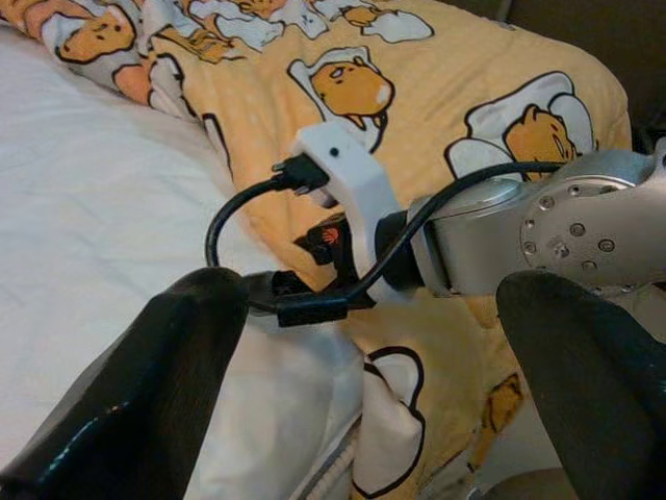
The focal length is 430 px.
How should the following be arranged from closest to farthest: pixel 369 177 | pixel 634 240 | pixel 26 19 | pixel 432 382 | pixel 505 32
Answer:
pixel 634 240 → pixel 369 177 → pixel 432 382 → pixel 26 19 → pixel 505 32

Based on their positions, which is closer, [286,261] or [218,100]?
[286,261]

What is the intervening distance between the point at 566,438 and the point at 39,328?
12.92 inches

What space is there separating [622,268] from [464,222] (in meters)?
0.07

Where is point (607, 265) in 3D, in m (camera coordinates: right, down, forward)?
(0.110, 0.006, 0.174)

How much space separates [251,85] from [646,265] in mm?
384

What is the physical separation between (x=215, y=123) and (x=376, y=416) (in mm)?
311

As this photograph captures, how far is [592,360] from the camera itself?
6.9 centimetres

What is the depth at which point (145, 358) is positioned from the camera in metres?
0.06

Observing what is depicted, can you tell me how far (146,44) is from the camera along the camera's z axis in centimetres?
49.5

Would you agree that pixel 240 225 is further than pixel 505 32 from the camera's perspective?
No

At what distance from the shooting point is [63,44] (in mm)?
540

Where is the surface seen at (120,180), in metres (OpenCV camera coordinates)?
(-0.210, -0.066, 0.406)

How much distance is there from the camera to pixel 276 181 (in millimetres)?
237

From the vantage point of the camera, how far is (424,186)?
40.2 cm

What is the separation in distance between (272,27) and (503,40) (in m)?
0.38

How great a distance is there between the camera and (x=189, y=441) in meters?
0.07

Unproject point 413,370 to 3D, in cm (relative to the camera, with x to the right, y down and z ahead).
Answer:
(5.4, 8.6, 30.5)

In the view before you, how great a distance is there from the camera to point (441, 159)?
0.44 m

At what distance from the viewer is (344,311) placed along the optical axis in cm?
21.1

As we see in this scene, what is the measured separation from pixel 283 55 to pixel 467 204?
1.464ft

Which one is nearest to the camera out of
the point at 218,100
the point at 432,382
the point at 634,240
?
the point at 634,240

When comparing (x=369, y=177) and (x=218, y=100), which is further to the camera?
(x=218, y=100)
